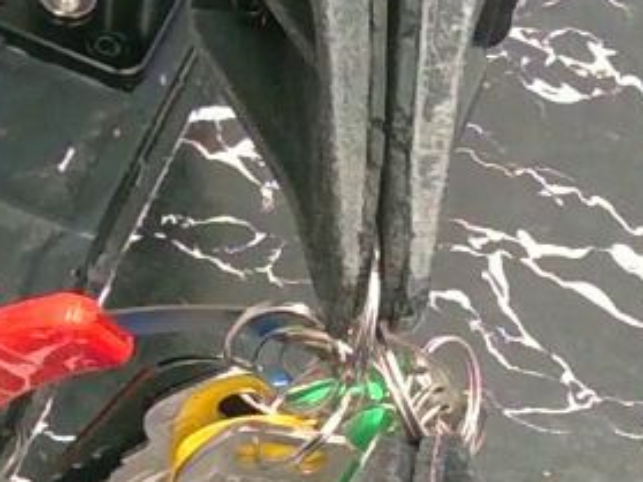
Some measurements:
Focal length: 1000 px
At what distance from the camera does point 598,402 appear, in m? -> Approximately 0.364 meters
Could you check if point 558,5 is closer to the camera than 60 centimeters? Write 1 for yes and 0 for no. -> 1
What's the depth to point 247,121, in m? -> Approximately 0.169 meters
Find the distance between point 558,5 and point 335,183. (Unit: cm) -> Approximately 37.7 centimeters
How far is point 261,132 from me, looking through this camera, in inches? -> Approximately 6.5 inches
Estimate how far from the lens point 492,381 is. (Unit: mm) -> Approximately 357 millimeters
